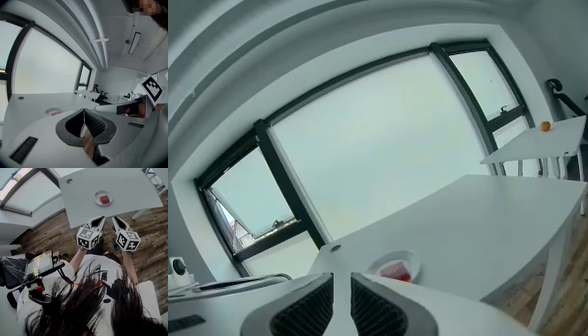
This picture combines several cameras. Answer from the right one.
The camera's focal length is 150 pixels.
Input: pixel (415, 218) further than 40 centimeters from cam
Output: yes
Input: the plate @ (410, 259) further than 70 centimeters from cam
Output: no
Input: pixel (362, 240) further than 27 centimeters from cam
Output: yes
